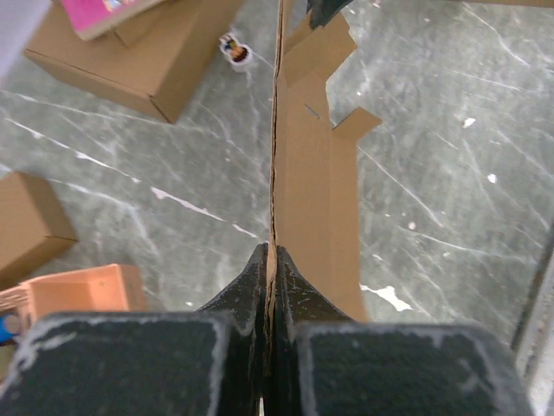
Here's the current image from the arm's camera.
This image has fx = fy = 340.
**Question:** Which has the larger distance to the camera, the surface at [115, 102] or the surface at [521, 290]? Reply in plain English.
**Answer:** Measured from the camera, the farther of the surface at [115, 102] and the surface at [521, 290] is the surface at [115, 102].

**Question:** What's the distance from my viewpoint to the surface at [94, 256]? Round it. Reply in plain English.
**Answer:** The camera is separated from the surface at [94, 256] by 40 centimetres.

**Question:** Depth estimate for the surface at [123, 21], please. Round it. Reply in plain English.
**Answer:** The surface at [123, 21] sits 36 centimetres from the camera.

